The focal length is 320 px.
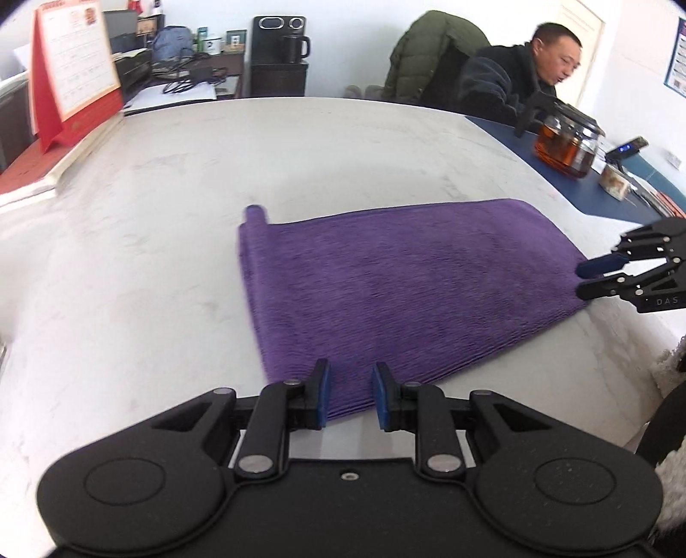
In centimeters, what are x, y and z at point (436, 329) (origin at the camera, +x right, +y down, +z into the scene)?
(5.3, 2.2, 19.4)

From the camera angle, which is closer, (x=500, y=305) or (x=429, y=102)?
(x=500, y=305)

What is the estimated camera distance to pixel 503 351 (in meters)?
0.198

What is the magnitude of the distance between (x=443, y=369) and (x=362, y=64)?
2.095 m

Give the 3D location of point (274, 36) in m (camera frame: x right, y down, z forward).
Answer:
(-0.425, -1.438, 1.319)

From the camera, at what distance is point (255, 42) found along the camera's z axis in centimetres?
133.3

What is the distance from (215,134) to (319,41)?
1692 millimetres

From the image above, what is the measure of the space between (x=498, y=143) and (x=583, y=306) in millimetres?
436

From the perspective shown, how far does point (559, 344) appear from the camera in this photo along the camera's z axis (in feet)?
0.684

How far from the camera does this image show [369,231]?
248mm

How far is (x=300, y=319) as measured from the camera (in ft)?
0.598

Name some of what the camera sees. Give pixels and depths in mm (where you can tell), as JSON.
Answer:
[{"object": "red desk calendar", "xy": [72, 72]}, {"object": "pale marbled bench", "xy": [171, 193], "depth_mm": 271}, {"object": "purple towel", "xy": [386, 292], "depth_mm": 206}, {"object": "glass teapot", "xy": [565, 145]}]

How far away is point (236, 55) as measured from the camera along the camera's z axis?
1199mm

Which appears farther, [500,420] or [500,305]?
[500,305]

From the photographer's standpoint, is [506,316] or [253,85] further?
[253,85]

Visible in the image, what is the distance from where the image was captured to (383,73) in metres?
1.718

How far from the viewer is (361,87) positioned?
1757 mm

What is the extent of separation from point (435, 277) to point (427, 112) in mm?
533
